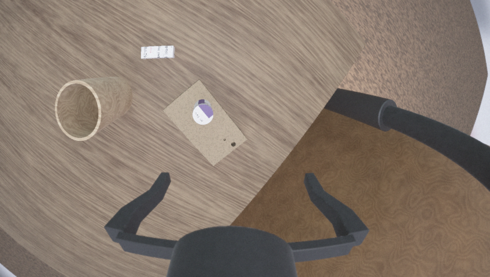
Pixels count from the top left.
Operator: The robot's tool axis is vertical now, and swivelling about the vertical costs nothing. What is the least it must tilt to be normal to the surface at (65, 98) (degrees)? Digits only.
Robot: 90
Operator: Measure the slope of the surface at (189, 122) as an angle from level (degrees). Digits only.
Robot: 0
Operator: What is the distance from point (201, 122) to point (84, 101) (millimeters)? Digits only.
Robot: 214
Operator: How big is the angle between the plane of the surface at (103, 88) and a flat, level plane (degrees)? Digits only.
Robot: 90
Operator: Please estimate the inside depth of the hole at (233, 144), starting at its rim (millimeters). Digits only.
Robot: 16
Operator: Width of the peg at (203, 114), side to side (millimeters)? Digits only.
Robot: 29
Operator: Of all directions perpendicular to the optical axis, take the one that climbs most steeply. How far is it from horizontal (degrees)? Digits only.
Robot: 22
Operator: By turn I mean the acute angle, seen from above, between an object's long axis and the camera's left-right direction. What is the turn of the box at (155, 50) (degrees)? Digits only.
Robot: 3
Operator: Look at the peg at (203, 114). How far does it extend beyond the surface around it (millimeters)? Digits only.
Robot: 55
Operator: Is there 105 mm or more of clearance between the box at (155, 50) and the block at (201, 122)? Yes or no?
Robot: no
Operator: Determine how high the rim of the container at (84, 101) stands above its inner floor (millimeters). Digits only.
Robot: 134
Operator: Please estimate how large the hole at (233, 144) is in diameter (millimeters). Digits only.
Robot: 9
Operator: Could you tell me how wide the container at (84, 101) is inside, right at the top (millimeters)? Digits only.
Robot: 73
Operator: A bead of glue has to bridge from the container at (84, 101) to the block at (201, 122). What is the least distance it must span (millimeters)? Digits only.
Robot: 69
